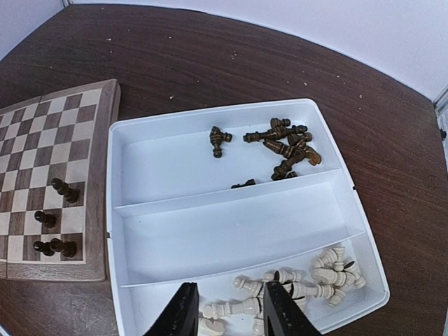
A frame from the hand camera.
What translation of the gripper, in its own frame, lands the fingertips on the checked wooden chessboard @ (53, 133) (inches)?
9.7 in to the left / 0.8 in up / 7.9 in forward
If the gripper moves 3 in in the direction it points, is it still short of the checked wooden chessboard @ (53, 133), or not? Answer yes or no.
yes
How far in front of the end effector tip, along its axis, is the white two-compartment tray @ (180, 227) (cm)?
around 13.8 cm
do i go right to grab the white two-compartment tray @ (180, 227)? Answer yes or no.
no
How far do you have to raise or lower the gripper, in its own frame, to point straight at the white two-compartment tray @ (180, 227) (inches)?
2.9 in down
